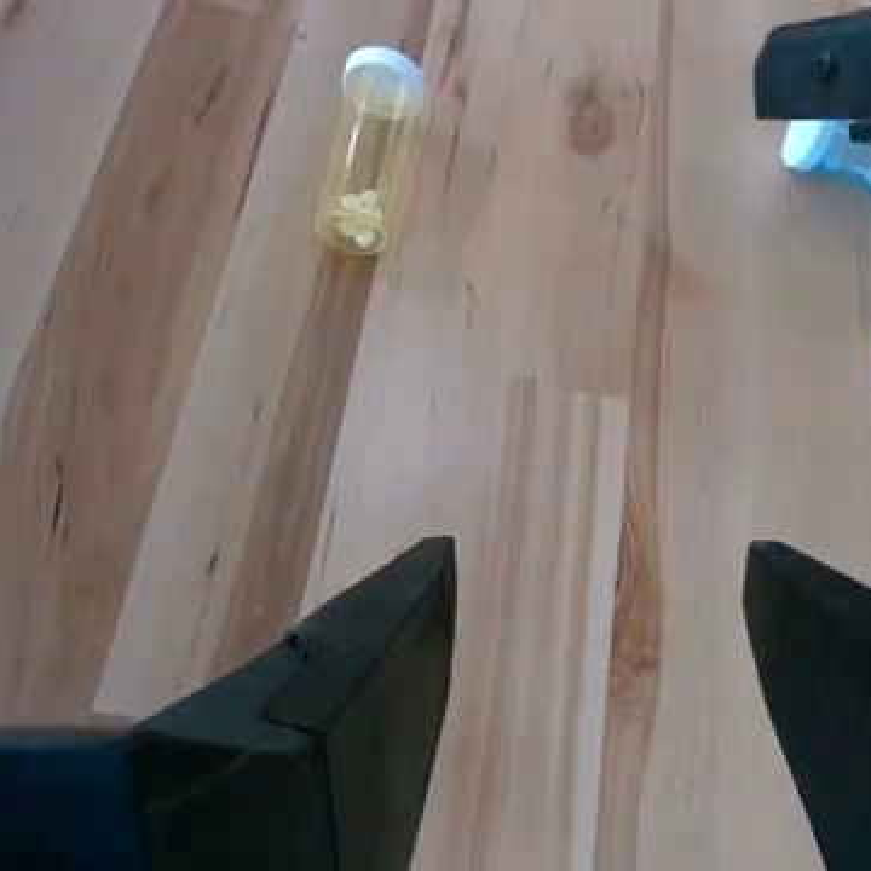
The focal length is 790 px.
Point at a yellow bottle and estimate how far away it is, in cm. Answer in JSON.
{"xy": [359, 214], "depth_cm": 24.8}
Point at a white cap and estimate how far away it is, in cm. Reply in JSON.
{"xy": [376, 61], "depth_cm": 24.4}
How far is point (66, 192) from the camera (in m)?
0.23
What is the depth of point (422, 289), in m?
0.25
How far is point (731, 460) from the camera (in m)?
0.26
